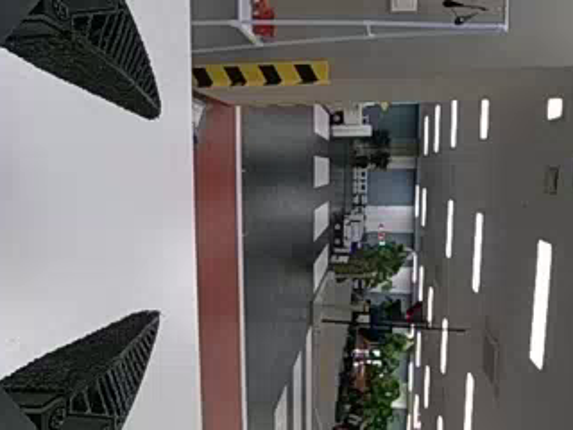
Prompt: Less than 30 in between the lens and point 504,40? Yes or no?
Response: No

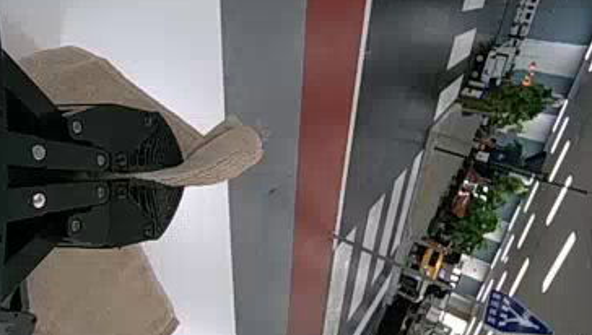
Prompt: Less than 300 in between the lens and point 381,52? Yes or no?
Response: Yes

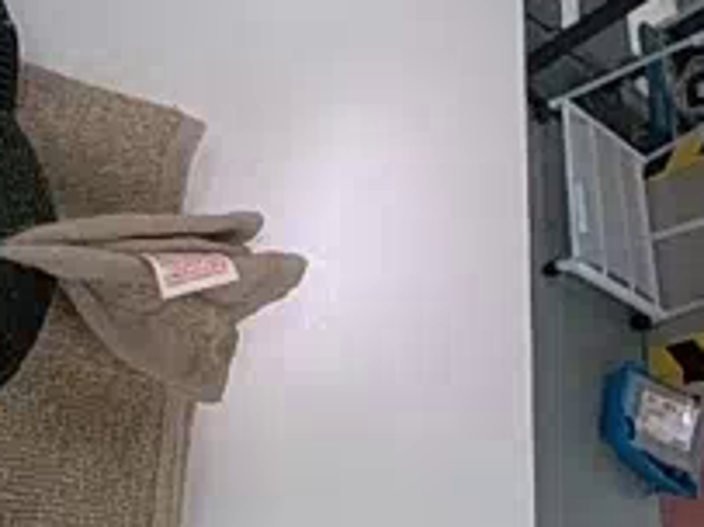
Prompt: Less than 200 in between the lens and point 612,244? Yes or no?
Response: Yes

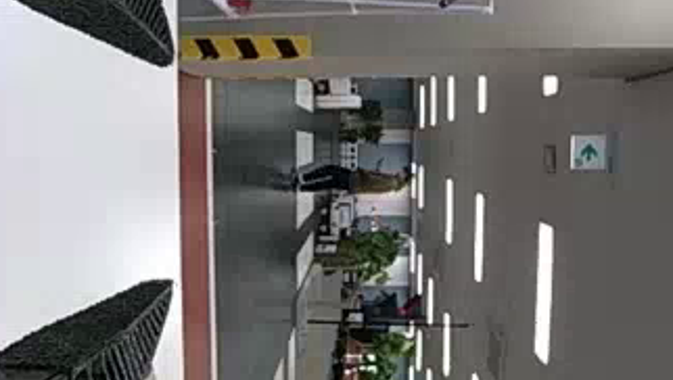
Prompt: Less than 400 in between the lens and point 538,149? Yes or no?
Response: Yes

